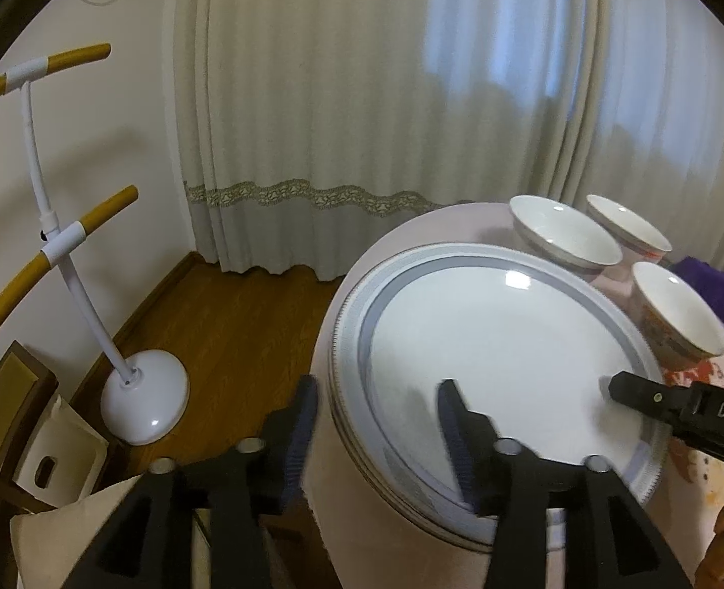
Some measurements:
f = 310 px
The depth of the point at (285, 108) is 0.90 m.
Ranking the point at (158, 198) and the point at (125, 461) by depth, the farther comes out as the point at (158, 198).
Of the point at (503, 353) and the point at (274, 214), the more distant from the viewpoint is the point at (274, 214).
Comparing the point at (186, 554) with the point at (584, 89), the object at greater depth is the point at (584, 89).
The 3D distance between the point at (274, 214) and the point at (285, 108) comes to 0.41 m.
The direct distance between the point at (584, 89) and the point at (186, 554) works out to 1.13 m.
